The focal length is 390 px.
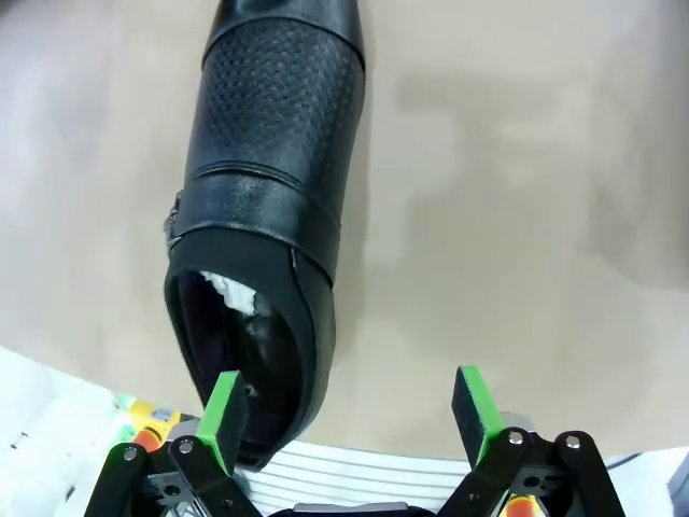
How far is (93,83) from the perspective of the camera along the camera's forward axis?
0.215 m

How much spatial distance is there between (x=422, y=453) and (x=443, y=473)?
0.235 m

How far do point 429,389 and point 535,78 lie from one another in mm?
203

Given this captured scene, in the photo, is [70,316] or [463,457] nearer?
[463,457]

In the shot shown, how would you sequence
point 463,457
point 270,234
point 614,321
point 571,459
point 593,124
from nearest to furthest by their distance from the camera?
point 571,459, point 270,234, point 593,124, point 614,321, point 463,457

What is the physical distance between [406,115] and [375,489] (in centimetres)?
49.6

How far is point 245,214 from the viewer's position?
14.0cm

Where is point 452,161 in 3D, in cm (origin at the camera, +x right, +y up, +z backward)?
(5.7, 5.6, -19.7)

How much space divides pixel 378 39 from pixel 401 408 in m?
0.234

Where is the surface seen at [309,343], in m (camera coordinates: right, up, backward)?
(-0.013, -0.030, -0.150)

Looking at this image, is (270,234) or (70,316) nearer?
(270,234)

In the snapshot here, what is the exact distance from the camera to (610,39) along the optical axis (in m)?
0.153

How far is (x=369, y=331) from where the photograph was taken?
243 millimetres

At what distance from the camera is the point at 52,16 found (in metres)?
0.198

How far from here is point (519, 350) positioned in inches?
9.06

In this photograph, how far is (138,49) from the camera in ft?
0.662

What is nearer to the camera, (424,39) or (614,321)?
(424,39)

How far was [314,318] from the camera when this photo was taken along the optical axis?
15.2 cm

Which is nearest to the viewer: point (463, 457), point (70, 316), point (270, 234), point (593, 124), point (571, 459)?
point (571, 459)

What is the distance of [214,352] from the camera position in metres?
0.174

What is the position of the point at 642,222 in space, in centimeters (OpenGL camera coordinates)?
(17.8, 2.6, -18.5)

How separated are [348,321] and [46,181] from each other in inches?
10.53

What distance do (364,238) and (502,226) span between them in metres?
0.078
